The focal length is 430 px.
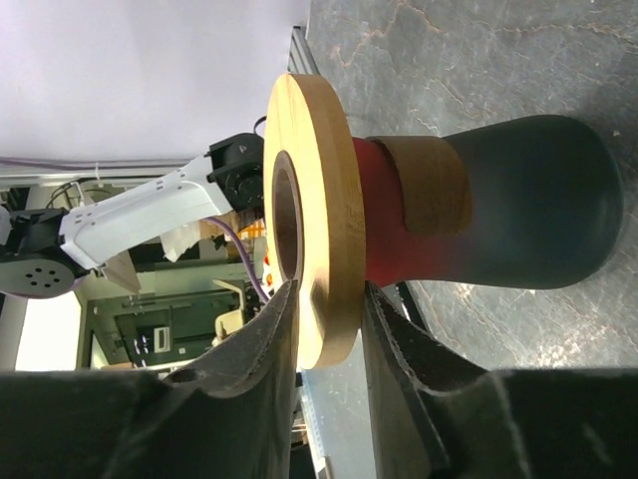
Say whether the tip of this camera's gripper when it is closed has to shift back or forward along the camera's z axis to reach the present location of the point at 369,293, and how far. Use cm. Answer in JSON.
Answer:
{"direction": "back", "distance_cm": 2.1}

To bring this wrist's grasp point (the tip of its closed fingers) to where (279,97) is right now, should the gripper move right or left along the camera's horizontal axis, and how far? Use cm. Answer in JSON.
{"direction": "left", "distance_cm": 2.0}

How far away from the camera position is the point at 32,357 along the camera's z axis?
4250 mm

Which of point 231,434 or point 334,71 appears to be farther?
point 334,71

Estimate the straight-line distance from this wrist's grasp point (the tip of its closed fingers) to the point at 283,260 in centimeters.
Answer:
5.5

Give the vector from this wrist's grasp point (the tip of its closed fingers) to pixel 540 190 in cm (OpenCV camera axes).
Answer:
(9.1, -3.9, 3.1)

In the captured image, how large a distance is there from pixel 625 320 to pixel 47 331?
17.799ft

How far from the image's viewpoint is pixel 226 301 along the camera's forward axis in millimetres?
6454

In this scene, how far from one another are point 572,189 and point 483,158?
0.140 ft

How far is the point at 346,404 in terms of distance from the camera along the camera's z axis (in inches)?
23.46

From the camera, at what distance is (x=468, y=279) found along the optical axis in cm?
19.7

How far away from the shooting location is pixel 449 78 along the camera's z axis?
0.304m

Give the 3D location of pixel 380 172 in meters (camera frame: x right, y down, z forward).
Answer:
(0.024, -0.026, 0.164)

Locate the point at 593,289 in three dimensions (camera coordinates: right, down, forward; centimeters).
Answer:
(13.4, 2.5, 20.3)

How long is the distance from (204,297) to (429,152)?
6.541 metres

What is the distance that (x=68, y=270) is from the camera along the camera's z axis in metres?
0.504

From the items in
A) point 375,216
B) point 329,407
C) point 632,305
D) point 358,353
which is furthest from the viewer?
point 329,407

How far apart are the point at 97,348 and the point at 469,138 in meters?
6.360

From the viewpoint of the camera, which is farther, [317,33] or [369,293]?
[317,33]

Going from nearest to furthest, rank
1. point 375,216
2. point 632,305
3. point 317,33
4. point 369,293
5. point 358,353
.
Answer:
1. point 369,293
2. point 375,216
3. point 632,305
4. point 358,353
5. point 317,33

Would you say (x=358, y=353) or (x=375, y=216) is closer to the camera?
(x=375, y=216)

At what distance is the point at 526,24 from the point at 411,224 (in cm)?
15.2

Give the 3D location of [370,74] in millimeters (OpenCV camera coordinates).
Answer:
(53, -168, 436)

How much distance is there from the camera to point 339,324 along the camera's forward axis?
0.136m

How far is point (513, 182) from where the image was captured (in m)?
0.178

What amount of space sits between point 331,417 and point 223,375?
0.659 meters

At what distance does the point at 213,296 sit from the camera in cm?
647.0
